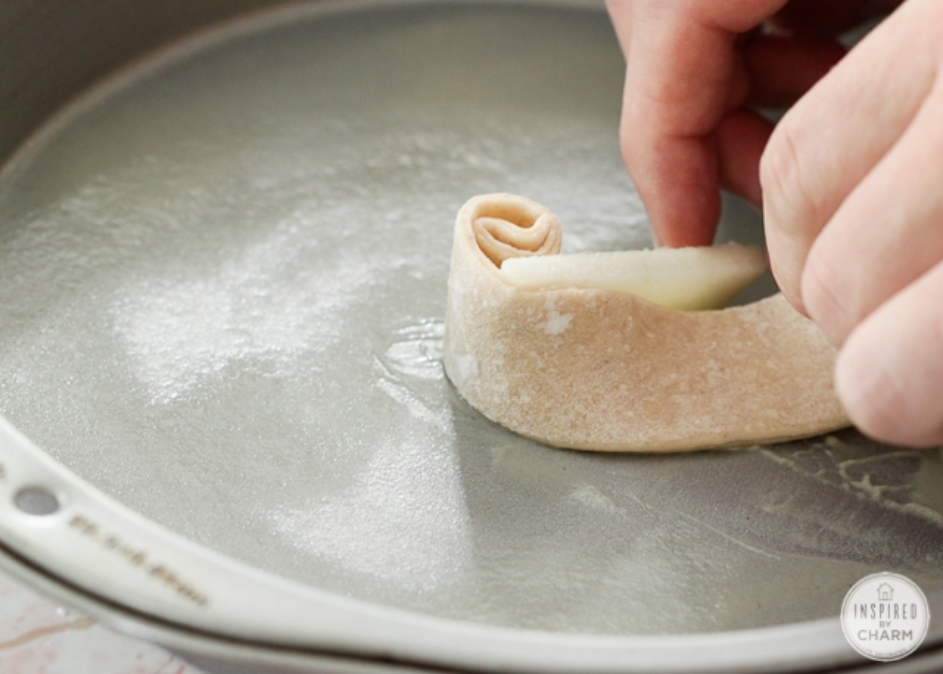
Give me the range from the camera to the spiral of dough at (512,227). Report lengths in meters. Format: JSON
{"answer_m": 0.335}
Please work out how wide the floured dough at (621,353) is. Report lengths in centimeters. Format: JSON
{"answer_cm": 3.2}
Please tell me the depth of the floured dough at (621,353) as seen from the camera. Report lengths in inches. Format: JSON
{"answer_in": 12.9}
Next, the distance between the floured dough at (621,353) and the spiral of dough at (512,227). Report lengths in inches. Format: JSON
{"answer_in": 1.4}
